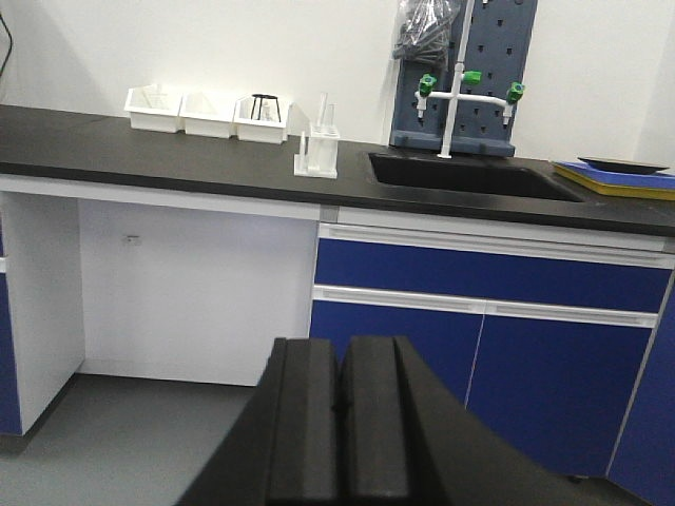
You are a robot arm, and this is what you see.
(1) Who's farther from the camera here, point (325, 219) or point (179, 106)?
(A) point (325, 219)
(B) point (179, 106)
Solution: B
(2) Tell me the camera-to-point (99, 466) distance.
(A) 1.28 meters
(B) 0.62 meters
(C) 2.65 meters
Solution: A
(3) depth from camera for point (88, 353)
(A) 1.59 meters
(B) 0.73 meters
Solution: A
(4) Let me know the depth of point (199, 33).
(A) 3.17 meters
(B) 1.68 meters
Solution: B
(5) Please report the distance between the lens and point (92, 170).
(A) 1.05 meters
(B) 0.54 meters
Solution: A
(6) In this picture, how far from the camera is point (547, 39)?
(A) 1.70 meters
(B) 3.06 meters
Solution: A
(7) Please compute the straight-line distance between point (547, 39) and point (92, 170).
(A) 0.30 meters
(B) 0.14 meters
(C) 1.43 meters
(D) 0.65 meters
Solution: C
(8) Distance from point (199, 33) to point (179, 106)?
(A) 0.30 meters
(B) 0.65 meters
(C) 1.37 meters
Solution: A
